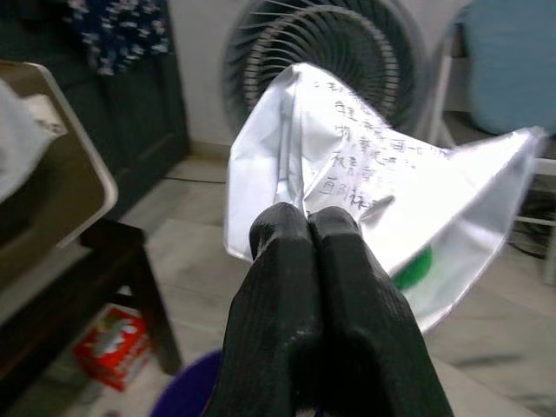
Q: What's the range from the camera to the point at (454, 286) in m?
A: 0.133
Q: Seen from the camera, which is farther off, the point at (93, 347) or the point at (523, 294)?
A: point at (523, 294)
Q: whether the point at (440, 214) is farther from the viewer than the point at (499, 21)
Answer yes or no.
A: No.
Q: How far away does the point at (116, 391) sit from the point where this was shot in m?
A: 0.827
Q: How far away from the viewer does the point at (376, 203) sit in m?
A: 0.128
